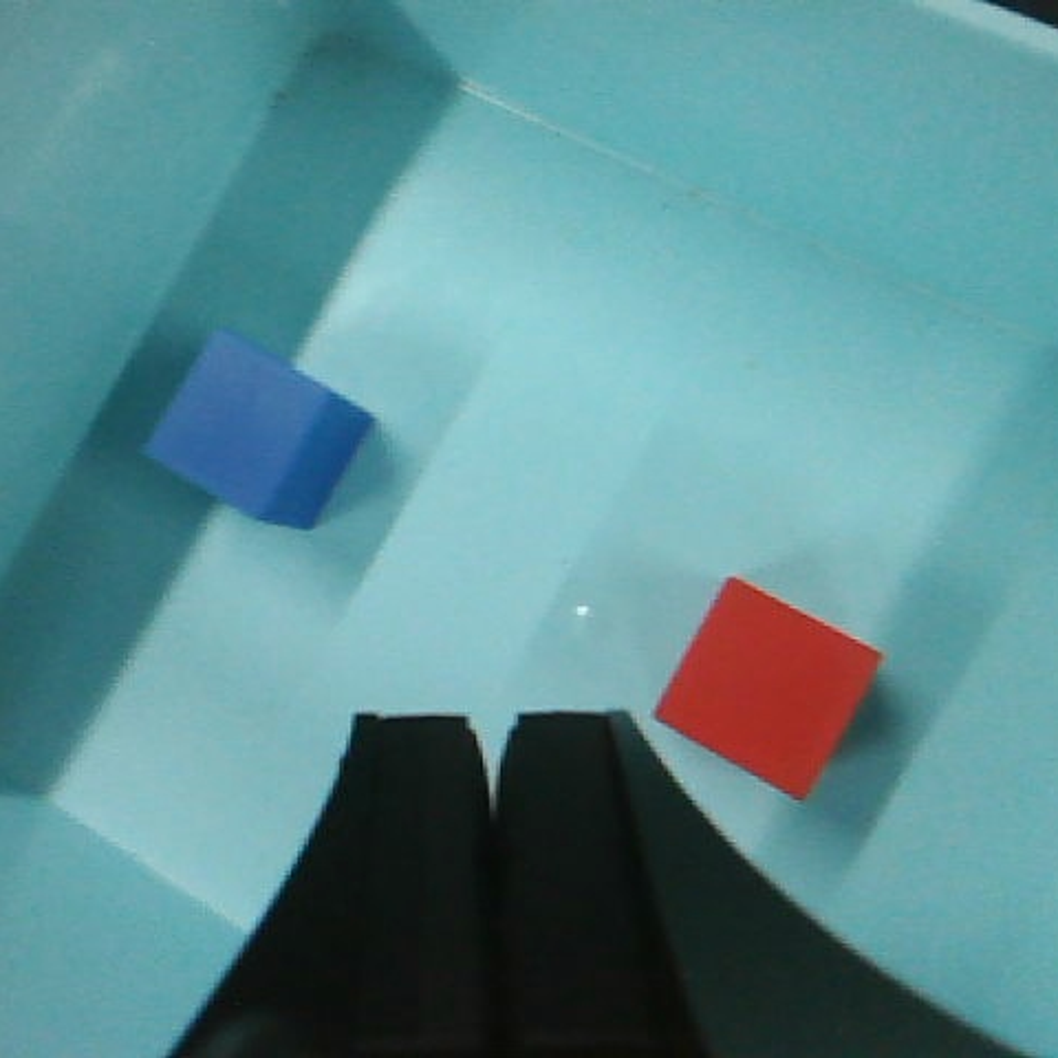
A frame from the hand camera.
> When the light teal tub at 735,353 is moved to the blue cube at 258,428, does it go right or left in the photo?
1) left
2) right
1
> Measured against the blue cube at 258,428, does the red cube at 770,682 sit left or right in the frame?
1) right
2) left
1
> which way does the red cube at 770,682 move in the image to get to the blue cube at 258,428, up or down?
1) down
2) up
2
